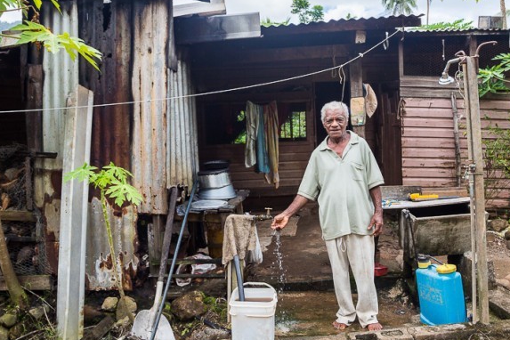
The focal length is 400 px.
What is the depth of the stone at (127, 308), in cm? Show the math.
Opposite edges: (130, 297), (131, 321)
Actual span ≈ 29.8 cm
Apparent span = sqrt((131 - 130)^2 + (321 - 297)^2) = 24 px
Distance from the camera = focal length * actual span / apparent span = 400 * 29.8 / 24 = 496.7 cm
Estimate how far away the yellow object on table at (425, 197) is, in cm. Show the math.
Opposite edges: (408, 197), (438, 197)
Actual span ≈ 39.9 cm
Apparent span = 438 - 408 = 30 px
Distance from the camera = focal length * actual span / apparent span = 400 * 39.9 / 30 = 532.0 cm
